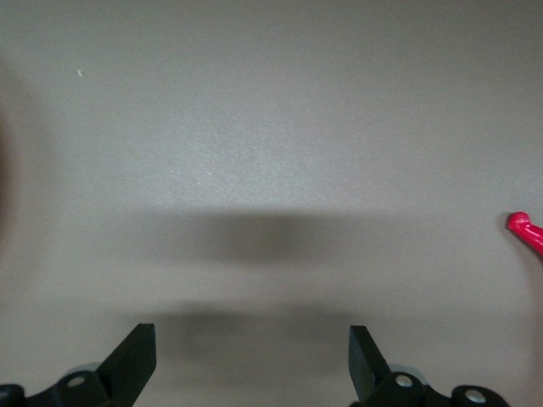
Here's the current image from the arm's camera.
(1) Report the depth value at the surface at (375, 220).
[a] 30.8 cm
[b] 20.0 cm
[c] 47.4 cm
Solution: [b]
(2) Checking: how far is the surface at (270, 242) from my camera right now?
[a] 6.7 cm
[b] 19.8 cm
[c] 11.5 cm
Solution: [b]
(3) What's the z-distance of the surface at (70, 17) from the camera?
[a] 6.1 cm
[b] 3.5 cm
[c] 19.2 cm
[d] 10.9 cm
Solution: [c]
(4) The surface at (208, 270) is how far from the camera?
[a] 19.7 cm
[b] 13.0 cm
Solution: [a]
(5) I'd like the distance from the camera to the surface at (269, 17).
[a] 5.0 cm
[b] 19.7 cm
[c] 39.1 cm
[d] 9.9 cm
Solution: [b]
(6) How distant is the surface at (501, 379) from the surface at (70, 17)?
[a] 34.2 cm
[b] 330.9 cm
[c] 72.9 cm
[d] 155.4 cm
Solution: [a]
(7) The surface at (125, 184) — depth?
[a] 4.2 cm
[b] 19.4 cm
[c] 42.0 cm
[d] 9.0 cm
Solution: [b]
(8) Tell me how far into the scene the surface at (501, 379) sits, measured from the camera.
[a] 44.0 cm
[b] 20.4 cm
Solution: [b]
